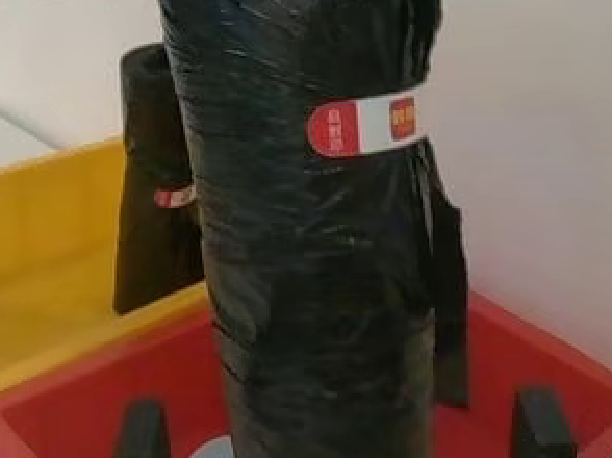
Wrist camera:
<question>Okay, point (234, 227) versus point (150, 225): which one's closer to the camera?</question>
<answer>Point (234, 227), it seems.</answer>
<question>At what distance from the camera does the red label at pixel (365, 123) appear?</question>
<answer>About 14.8 centimetres.</answer>
<question>Given point (490, 28) and the garbage bag at pixel (304, 307), return the one farther from the camera.</question>
<answer>The more distant is point (490, 28).</answer>
<question>distance camera point (406, 155)</question>
<answer>15.5 centimetres or so.</answer>
<question>Between point (371, 265) and point (119, 290), which is nearer the lens?</question>
<answer>I'd say point (371, 265).</answer>
